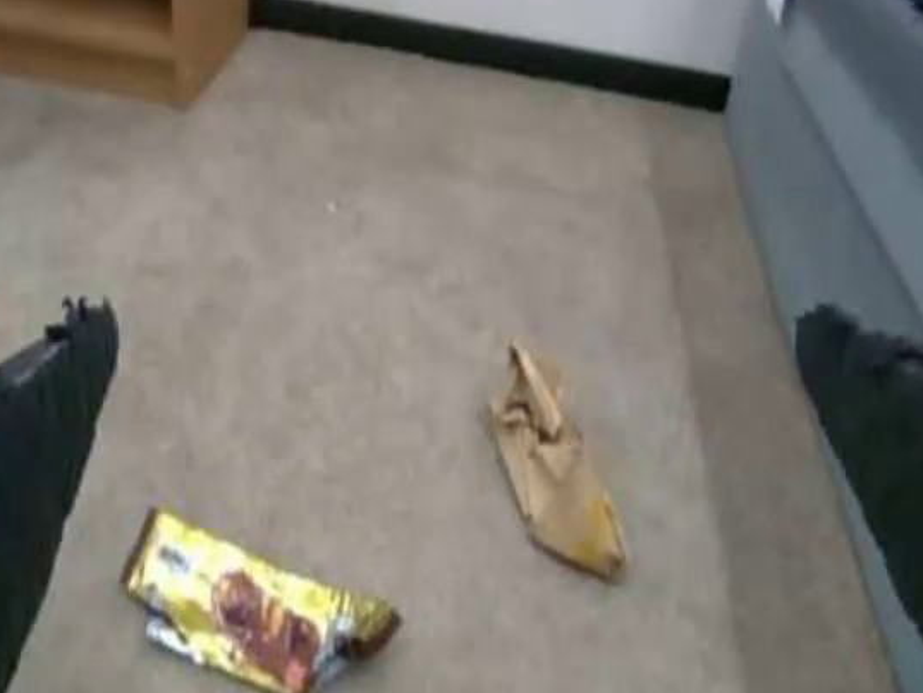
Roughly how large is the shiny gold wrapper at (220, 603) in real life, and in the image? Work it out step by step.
Physical size ≈ 17.8 cm
Opposite edges: (128, 566), (357, 659)
Apparent size = √((357 - 128)² + (659 - 566)²) = 247 px
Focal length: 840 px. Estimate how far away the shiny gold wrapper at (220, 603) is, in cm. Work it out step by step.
Distance = focal length × physical size / apparent size = 840 × 17.8 / 247 = 60.5 cm
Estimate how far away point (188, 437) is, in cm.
74.2
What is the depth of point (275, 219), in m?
1.02
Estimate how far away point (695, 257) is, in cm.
105.9
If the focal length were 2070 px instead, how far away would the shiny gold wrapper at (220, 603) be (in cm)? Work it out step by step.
Distance = focal length × physical size / apparent size = 2070 × 17.8 / 247 = 149.2 cm
